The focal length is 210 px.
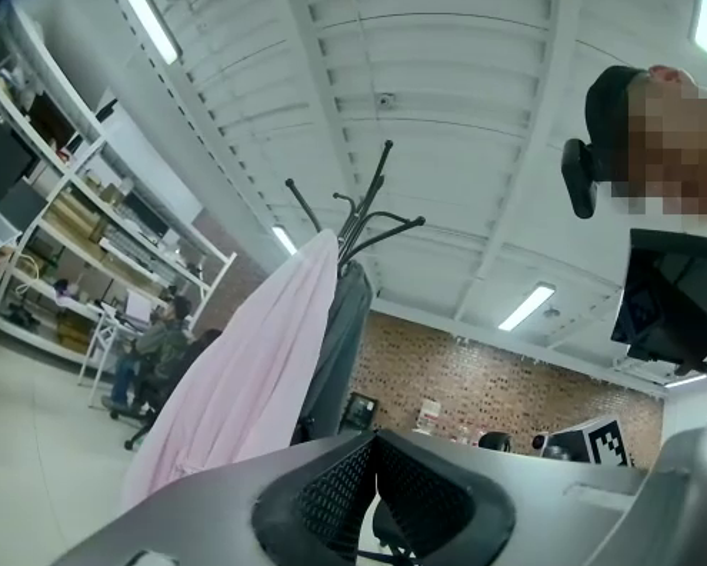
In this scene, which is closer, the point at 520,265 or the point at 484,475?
the point at 484,475

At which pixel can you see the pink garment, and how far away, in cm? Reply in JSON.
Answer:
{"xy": [243, 375], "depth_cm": 26.5}

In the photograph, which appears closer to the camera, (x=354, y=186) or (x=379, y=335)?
(x=354, y=186)

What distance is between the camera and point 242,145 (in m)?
2.191

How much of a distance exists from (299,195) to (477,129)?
149.1 centimetres

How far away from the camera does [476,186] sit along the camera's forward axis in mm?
1602

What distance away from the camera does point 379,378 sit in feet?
9.868

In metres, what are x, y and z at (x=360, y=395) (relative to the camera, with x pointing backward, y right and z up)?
(-2.844, 0.089, -1.614)

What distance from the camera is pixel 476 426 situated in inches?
90.91

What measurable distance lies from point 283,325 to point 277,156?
2.488 m

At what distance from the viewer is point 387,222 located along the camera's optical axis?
2.444 m

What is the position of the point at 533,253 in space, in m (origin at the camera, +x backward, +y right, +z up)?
(-1.793, 1.802, 0.357)

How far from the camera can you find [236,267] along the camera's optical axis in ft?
15.940

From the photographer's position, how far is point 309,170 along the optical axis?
2231mm

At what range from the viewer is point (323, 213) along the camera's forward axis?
9.016 feet

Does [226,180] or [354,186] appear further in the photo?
[226,180]

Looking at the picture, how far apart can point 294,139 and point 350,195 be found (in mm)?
778

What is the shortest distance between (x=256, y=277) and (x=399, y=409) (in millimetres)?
3878
